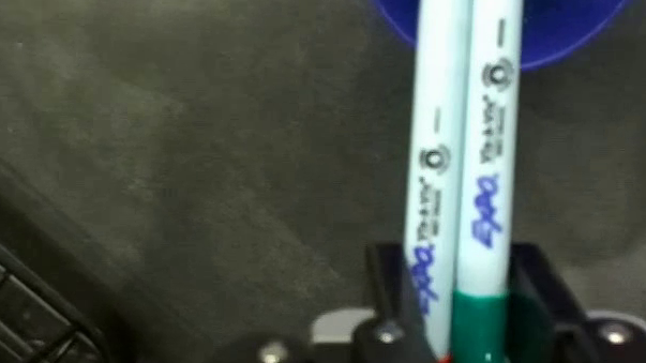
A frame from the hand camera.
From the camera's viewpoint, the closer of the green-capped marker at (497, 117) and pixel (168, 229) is the green-capped marker at (497, 117).
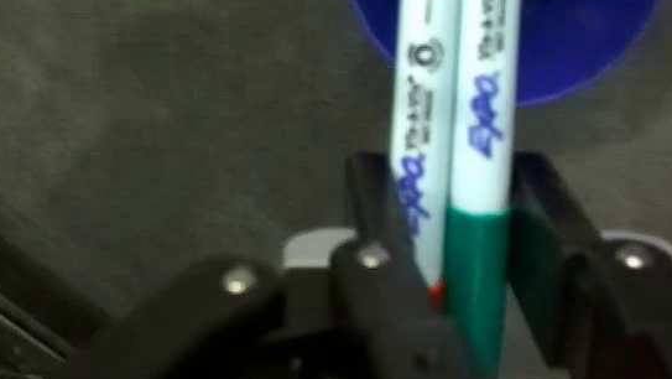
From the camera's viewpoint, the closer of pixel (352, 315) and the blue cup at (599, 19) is pixel (352, 315).
